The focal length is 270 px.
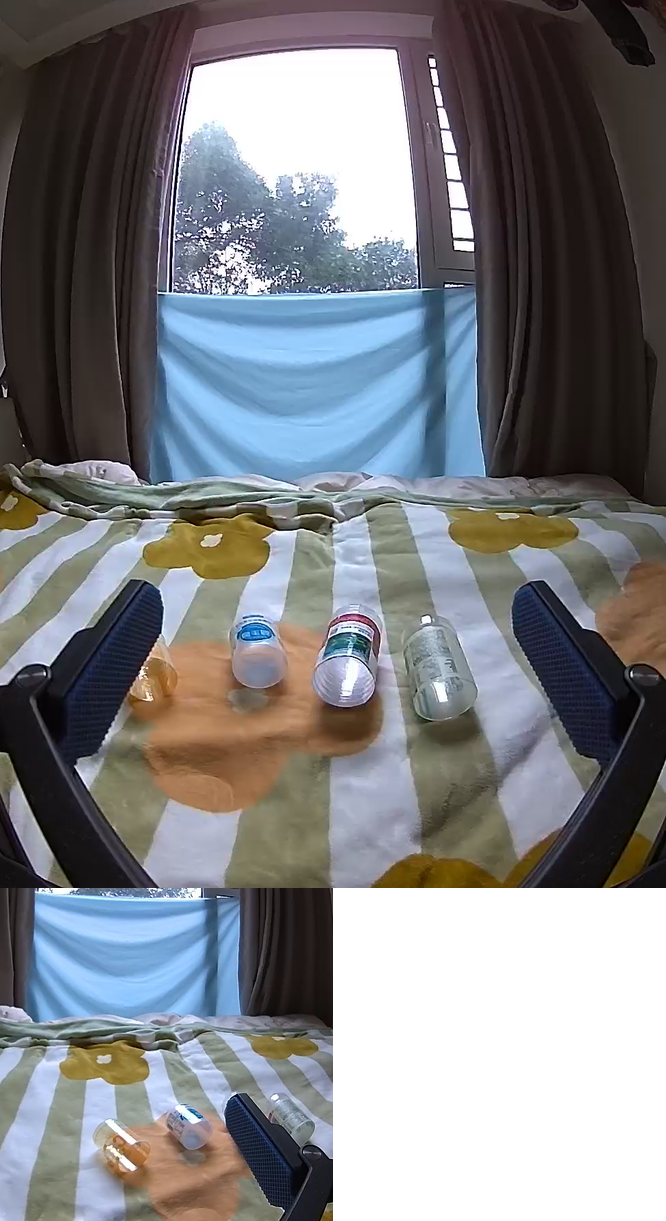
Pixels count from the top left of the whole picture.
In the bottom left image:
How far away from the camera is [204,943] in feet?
4.27

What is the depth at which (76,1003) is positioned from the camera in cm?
124.5

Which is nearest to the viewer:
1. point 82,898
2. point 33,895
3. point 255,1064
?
point 255,1064

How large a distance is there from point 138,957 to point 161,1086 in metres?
0.81

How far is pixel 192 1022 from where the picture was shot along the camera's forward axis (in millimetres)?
1007

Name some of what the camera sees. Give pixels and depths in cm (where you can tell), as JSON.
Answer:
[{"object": "amber cup", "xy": [122, 1146], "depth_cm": 39.0}, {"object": "blue-labelled clear cup", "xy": [189, 1125]}, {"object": "pale label", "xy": [292, 1114], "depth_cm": 45.3}]

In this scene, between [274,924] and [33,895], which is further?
[274,924]

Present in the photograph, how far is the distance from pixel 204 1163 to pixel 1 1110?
405 mm

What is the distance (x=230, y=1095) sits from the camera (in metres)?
0.63

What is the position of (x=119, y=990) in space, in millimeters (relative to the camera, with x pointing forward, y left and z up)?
(1273, 222, 308)

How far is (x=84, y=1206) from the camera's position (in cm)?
31.6

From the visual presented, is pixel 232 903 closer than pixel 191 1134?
No

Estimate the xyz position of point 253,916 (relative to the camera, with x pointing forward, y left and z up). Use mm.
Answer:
(1137, -441, 626)

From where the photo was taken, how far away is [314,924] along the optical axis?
1.18m

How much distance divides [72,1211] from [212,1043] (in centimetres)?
63.6

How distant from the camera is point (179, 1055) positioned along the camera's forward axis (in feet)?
2.70

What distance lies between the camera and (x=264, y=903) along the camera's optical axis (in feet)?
3.62

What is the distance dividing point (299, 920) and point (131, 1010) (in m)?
0.99
